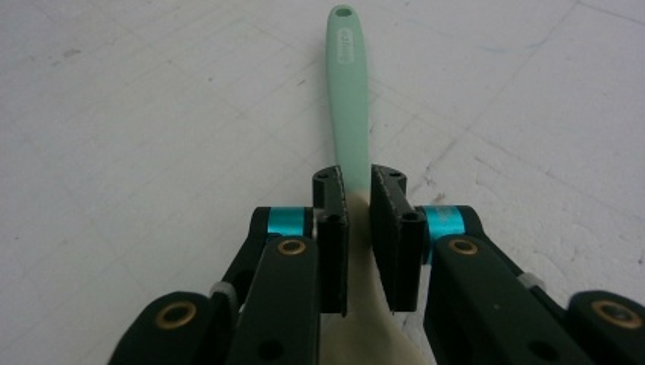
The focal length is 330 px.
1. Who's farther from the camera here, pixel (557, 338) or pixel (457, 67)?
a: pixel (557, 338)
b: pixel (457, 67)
b: pixel (457, 67)
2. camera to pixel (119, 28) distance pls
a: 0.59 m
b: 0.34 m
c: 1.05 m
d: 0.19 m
d: 0.19 m
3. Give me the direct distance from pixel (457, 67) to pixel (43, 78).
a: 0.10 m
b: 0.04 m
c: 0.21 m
c: 0.21 m
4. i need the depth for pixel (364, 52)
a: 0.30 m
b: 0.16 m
b: 0.16 m
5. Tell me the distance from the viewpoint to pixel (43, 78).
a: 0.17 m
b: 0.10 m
a: 0.17 m
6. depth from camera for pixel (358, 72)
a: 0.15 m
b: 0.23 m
a: 0.15 m
